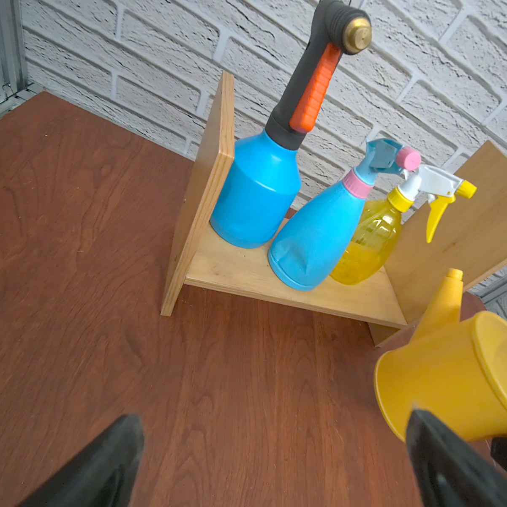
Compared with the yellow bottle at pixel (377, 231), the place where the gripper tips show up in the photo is lower.
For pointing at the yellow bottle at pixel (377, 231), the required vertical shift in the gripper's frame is down.
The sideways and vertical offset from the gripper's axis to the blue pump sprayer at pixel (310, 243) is 3.8 cm right and 4.3 cm down.
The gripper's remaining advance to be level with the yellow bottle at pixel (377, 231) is 28.4 cm.
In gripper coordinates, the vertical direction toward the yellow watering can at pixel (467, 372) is down.
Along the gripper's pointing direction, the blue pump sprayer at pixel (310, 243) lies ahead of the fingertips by 23.9 cm.
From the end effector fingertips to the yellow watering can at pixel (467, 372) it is 20.3 cm.
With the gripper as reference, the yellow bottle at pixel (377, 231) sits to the right.
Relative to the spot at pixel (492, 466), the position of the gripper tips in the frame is higher.
